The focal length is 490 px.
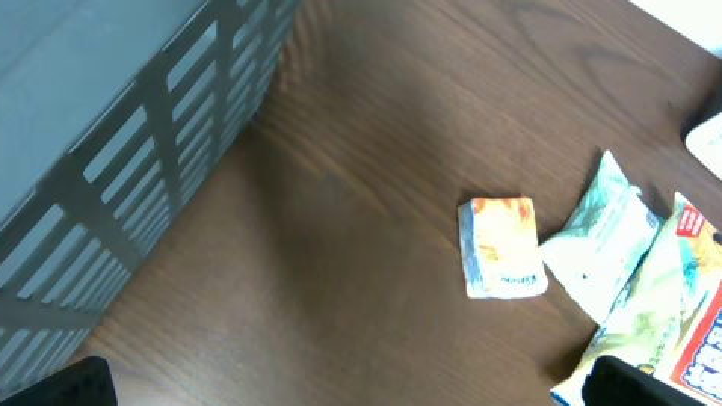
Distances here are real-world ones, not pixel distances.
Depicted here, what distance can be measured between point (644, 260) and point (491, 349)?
0.141 meters

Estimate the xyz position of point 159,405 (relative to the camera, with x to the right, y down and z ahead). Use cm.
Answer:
(-12.8, 12.9, 30.4)

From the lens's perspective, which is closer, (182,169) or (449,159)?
(182,169)

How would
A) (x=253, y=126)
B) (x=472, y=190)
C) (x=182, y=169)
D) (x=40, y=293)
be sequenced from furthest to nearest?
(x=472, y=190) > (x=253, y=126) > (x=182, y=169) > (x=40, y=293)

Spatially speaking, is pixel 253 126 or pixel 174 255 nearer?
pixel 174 255

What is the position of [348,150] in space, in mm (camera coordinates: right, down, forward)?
(-11, -42, 388)

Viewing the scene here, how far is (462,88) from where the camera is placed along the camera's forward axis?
1.423 feet

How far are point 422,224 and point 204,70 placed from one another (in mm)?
250

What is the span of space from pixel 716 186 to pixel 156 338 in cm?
50.9

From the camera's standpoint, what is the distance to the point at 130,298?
12.50 inches

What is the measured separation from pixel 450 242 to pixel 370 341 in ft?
0.331

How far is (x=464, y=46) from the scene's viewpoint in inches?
17.64

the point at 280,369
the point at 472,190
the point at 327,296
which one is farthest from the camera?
the point at 472,190

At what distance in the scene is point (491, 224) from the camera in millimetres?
371

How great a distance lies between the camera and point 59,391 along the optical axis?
0.077 metres

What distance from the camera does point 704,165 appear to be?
1.566 ft

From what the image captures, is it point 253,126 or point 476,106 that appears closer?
point 253,126

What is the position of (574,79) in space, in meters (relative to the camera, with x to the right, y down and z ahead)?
(0.201, -0.116, 0.468)

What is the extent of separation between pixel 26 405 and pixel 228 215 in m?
0.284

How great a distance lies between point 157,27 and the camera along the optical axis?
0.088 meters

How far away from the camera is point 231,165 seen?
1.187 feet

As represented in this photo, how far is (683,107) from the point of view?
0.493 meters

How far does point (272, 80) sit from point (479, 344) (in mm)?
259
